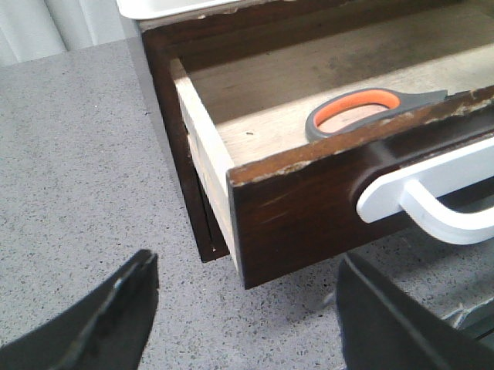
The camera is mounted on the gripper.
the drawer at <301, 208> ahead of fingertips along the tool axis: 4.2 cm
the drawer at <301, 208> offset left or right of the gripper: right: 2.3 cm
